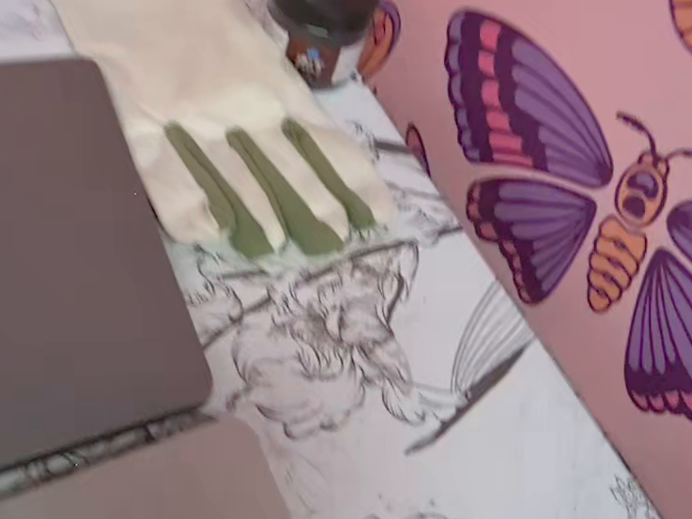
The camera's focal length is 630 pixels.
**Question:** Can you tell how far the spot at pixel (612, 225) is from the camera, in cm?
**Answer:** about 35.5 centimetres

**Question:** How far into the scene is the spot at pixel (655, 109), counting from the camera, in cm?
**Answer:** about 32.1 centimetres

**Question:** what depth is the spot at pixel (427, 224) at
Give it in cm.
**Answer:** about 38.0 centimetres

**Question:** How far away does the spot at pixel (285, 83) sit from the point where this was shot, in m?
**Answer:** about 0.392 metres

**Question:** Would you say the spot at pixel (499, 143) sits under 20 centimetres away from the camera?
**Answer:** no

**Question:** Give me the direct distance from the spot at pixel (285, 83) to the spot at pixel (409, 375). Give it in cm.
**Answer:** about 18.7 centimetres

